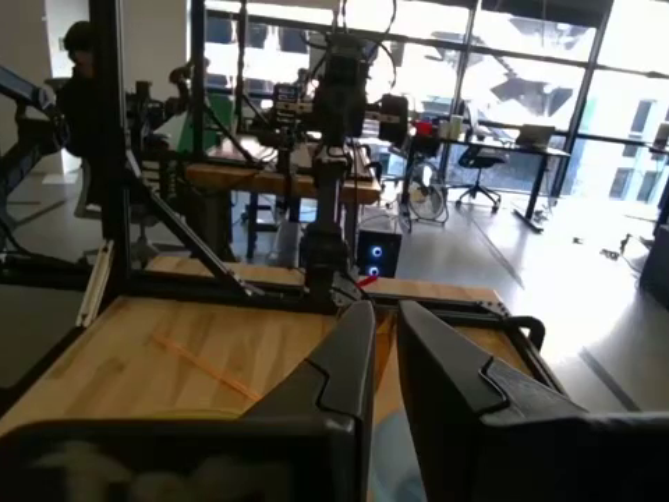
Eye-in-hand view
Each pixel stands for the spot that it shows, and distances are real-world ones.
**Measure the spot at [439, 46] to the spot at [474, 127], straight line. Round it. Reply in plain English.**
A string stretched from the spot at [439, 46] to the spot at [474, 127] would measure 81cm.

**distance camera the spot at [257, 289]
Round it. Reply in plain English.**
From the viewpoint of this photo, the spot at [257, 289] is 84cm away.

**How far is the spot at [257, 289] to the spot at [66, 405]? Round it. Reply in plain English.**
A straight line from the spot at [257, 289] to the spot at [66, 405] would be 35cm long.

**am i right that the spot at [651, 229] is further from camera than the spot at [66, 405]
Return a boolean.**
true

